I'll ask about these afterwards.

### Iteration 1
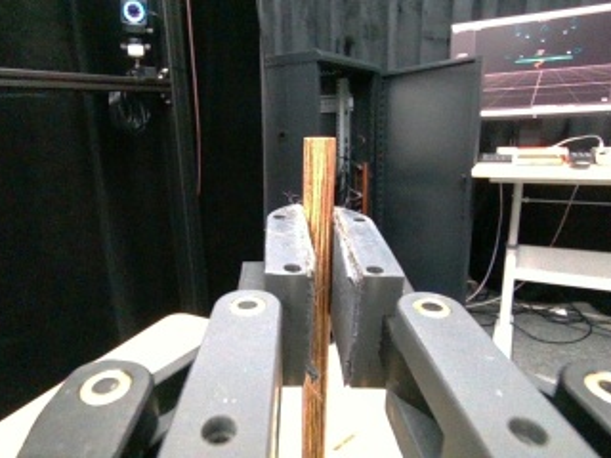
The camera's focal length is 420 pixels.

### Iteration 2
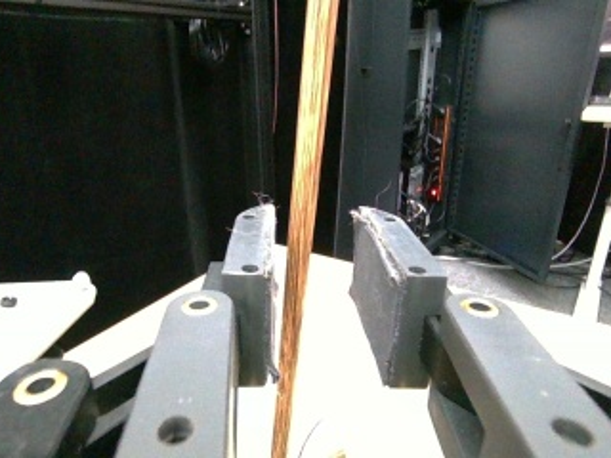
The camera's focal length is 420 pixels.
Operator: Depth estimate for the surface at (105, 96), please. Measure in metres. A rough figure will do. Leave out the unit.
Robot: 1.1
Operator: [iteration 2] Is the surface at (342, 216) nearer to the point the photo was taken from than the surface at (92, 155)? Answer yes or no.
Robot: no
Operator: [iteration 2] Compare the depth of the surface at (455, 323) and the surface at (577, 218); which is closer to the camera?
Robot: surface at (455, 323)
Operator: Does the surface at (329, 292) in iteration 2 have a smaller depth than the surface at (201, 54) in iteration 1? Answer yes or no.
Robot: yes
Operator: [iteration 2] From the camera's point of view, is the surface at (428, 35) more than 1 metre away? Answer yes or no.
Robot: yes
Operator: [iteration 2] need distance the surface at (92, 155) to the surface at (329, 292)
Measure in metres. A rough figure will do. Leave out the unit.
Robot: 0.8
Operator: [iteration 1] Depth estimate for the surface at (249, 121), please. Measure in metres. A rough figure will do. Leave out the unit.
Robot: 1.4
